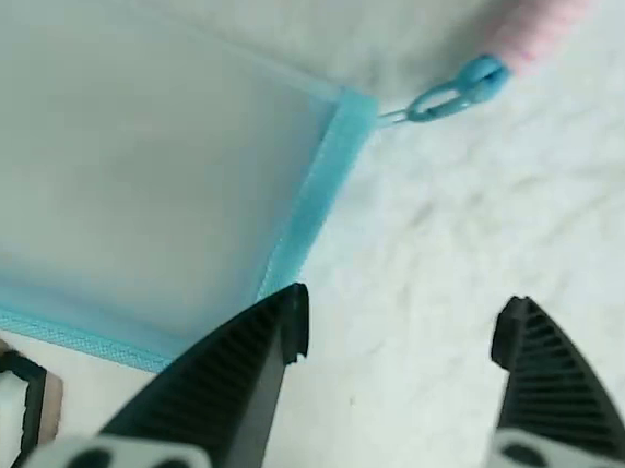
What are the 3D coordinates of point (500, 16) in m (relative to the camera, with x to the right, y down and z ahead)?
(0.054, -0.062, 0.139)

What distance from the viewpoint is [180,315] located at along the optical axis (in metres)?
0.20

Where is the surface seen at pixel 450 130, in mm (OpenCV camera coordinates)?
(43, -33, 153)

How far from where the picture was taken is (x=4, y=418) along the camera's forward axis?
19.9cm

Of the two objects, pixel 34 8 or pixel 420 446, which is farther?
pixel 420 446

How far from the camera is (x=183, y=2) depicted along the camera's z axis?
0.15 metres

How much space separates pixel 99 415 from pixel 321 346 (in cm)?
10.8

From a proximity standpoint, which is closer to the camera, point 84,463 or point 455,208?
point 84,463

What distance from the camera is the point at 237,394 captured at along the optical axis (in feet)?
0.31

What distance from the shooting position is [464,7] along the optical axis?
0.457 feet

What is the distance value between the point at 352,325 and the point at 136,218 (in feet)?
0.29

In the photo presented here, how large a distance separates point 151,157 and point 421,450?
0.557ft

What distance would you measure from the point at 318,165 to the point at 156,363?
0.351 ft

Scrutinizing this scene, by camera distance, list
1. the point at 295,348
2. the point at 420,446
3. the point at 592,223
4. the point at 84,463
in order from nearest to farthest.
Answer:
1. the point at 84,463
2. the point at 295,348
3. the point at 592,223
4. the point at 420,446

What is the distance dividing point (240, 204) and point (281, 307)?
64 mm

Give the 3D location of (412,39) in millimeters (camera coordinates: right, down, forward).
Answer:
(29, -57, 144)

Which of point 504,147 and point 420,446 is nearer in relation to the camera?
point 504,147

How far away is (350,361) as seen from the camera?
201 millimetres

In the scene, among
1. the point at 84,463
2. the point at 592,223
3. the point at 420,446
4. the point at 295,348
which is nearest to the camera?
the point at 84,463

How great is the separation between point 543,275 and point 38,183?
0.18 metres

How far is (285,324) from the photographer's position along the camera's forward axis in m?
0.12

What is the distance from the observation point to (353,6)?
141mm

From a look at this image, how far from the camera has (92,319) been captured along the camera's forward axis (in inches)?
7.96
